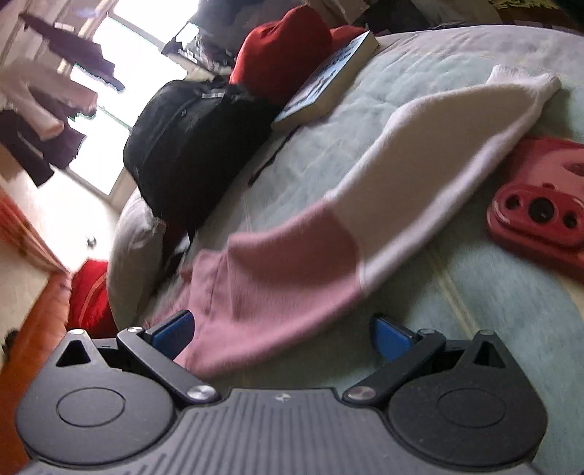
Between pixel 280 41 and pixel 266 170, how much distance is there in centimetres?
43.1

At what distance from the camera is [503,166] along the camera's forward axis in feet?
0.369

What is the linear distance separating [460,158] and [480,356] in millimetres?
115

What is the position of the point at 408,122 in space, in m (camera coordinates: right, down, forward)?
(0.081, -0.083, 0.147)

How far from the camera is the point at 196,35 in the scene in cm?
125.9

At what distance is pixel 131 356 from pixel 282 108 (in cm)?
61.6

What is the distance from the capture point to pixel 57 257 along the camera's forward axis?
1.556 meters

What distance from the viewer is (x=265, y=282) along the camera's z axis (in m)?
0.224

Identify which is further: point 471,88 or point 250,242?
point 250,242

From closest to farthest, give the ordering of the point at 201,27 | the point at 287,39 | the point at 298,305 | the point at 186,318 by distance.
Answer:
the point at 186,318, the point at 298,305, the point at 287,39, the point at 201,27

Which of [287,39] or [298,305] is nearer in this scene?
[298,305]

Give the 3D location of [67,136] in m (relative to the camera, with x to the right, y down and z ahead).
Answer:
(-1.747, -0.934, 1.541)

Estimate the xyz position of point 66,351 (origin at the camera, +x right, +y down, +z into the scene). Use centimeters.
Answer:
(-7.0, 3.3, 6.3)

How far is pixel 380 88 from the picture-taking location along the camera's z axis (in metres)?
0.294

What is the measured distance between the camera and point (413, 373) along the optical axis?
0.066m

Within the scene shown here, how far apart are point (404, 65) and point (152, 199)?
1.742 feet

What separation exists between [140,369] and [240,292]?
174 millimetres

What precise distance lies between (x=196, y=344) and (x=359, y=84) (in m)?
0.425

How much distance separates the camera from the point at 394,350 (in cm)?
9.6

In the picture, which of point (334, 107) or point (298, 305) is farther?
point (334, 107)

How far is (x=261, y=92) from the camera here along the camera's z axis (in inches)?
24.61

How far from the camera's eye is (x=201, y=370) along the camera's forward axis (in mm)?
209

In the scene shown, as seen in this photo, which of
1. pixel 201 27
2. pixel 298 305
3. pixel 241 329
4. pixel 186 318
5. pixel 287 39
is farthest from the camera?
pixel 201 27
